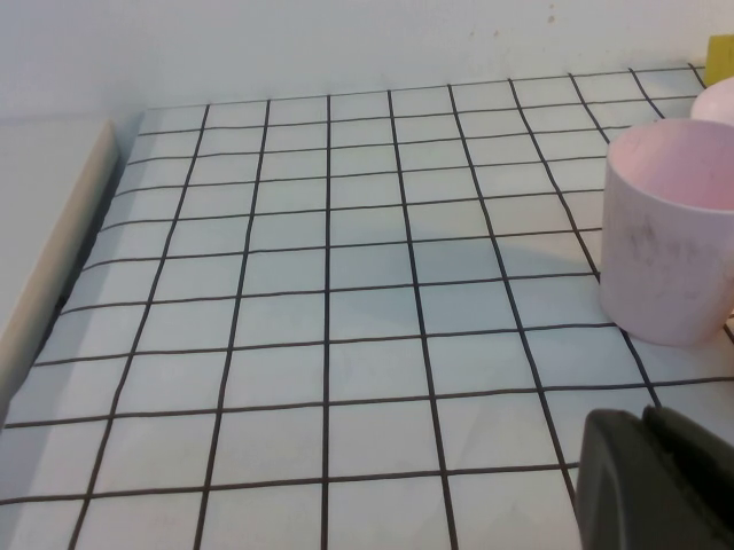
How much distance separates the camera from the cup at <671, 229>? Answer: 302 millimetres
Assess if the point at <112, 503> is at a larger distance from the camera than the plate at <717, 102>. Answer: no
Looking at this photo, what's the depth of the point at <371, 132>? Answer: 541 millimetres
